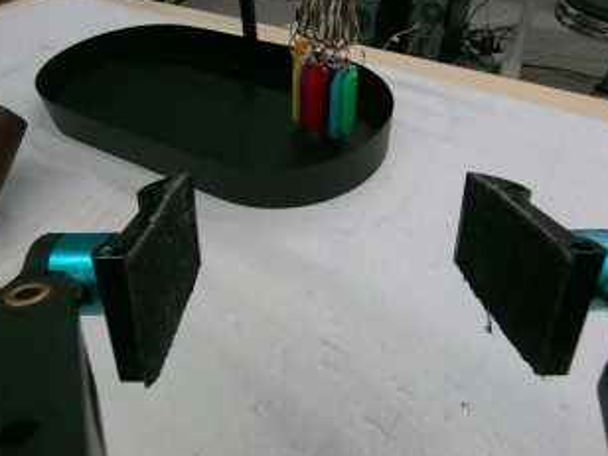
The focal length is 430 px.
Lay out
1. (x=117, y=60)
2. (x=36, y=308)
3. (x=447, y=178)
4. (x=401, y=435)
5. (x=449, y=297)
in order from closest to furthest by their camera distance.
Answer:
(x=36, y=308) < (x=401, y=435) < (x=449, y=297) < (x=447, y=178) < (x=117, y=60)

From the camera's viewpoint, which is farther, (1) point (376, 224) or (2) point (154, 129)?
(2) point (154, 129)

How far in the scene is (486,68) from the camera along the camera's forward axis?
1773 mm

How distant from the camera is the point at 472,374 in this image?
18.5cm

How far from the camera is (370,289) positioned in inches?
8.57

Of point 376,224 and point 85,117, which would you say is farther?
point 85,117

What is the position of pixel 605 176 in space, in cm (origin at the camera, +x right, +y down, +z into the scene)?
(19.0, -3.3, 27.4)

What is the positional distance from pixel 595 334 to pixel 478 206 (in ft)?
0.475

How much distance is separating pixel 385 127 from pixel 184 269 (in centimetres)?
20.3

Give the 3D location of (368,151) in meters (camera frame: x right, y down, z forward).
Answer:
(0.038, -0.046, 0.259)

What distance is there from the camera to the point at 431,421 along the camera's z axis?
172 millimetres

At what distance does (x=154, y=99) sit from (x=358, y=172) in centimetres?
19.9

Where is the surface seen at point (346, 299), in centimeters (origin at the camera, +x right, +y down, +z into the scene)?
(2.1, 3.5, 21.4)

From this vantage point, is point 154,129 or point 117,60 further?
point 117,60

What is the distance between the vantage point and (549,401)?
0.176 metres

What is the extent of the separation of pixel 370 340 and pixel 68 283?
15.1cm

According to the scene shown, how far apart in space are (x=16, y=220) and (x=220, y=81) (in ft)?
0.649

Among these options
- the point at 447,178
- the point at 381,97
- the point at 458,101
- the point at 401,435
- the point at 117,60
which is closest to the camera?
the point at 401,435

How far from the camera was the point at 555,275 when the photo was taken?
0.074 metres

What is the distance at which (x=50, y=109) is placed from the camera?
1.029 ft

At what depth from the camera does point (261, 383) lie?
0.184m

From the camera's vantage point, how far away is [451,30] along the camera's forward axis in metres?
1.619

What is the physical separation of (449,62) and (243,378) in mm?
1846
